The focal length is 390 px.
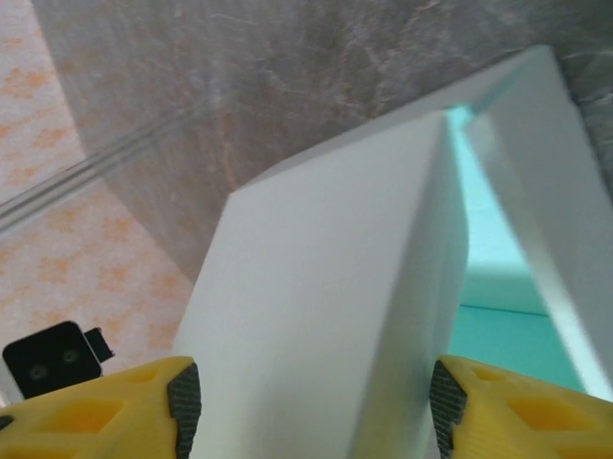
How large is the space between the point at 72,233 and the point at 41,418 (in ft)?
2.520

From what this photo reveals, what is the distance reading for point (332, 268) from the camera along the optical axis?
4.15 inches

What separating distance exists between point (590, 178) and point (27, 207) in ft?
2.670

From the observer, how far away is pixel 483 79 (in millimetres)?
106

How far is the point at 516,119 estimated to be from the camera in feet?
0.306

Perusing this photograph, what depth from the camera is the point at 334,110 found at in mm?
172

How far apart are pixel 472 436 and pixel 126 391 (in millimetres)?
64

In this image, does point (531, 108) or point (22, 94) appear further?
point (22, 94)

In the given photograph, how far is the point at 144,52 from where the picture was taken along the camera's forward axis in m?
0.268

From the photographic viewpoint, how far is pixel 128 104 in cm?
35.8

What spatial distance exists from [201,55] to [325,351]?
192 millimetres

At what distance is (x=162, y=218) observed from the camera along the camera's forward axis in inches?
21.78

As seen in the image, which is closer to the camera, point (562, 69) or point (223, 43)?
point (562, 69)

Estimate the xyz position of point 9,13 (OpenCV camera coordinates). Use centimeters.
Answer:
(-29.2, -21.3, 38.6)

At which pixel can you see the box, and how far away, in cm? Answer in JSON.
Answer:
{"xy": [328, 290], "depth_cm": 10.2}

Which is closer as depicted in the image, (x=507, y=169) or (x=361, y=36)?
(x=507, y=169)

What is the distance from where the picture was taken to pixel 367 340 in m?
0.086

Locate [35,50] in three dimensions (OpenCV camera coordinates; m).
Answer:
(-0.307, -0.203, 0.443)
